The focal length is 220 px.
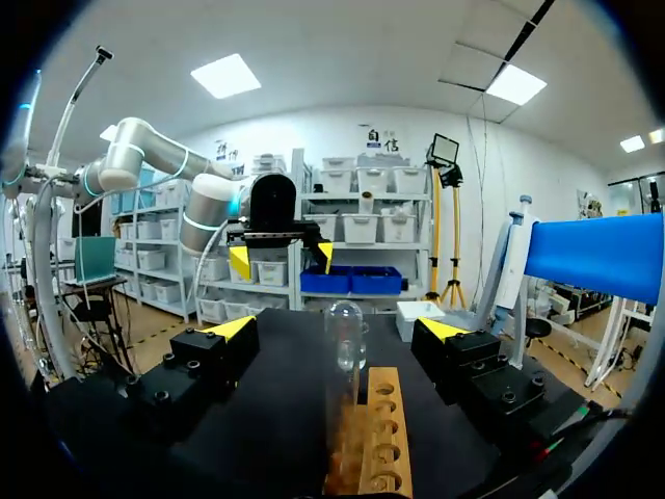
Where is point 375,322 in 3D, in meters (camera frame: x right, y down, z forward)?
(0.112, 0.231, 0.600)

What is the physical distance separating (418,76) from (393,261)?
2.017 m

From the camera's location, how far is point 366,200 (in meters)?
1.628

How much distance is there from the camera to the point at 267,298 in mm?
2193

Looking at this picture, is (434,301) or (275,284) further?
(275,284)

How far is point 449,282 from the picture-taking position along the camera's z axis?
1.783 meters

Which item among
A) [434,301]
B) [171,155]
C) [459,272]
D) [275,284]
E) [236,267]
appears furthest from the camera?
[459,272]

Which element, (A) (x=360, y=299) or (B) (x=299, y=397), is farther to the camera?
(A) (x=360, y=299)

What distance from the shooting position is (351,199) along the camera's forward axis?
1884 millimetres

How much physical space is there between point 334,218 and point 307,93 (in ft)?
5.083

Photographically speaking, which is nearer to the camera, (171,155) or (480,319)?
(480,319)

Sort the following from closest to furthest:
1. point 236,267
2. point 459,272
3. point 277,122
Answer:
point 236,267
point 459,272
point 277,122

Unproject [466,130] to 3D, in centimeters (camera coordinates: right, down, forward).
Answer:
(163.4, -142.4, 215.8)

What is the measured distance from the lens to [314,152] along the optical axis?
2.368m

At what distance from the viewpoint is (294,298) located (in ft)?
6.175

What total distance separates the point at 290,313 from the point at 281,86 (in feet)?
7.678

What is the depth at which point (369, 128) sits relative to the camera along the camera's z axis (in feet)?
7.546

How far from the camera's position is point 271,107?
2312 millimetres

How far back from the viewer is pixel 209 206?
0.374 metres

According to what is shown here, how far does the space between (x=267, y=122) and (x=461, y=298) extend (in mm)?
3025

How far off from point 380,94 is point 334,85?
54.2 cm

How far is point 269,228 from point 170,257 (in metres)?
3.306

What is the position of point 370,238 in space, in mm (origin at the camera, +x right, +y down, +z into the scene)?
(270, -36, 1758)
